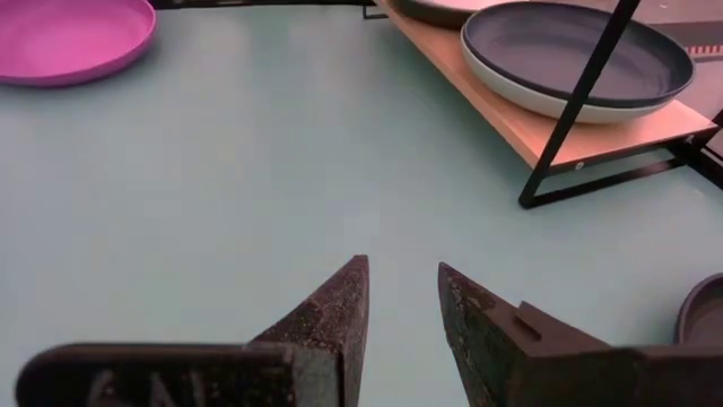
If something struck the dark teal plate located at x=576, y=57 on its left as seen in the photo, would the dark teal plate located at x=576, y=57 move toward the middle or the edge of the frame?

the edge

If the dark teal plate located at x=576, y=57 swapped spots with whatever lies at the centre of the frame, would the dark teal plate located at x=576, y=57 head left or right?

left

